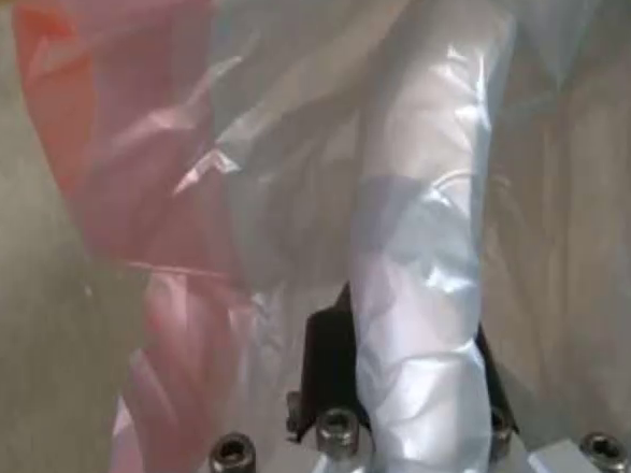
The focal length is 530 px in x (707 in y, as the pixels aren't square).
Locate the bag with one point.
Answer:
(419, 225)

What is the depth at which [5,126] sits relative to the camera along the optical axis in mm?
369

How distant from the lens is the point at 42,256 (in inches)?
13.81

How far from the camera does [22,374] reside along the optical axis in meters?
0.33

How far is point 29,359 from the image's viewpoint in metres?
0.33
